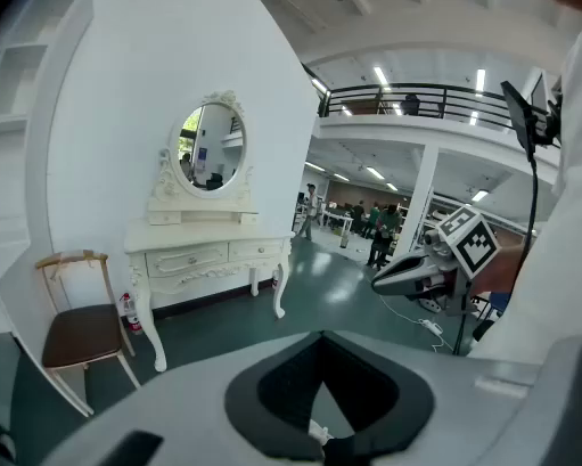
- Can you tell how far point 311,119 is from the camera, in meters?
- 1.59 m.
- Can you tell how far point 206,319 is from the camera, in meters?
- 1.21 m.
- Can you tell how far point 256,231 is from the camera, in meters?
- 1.12 m.
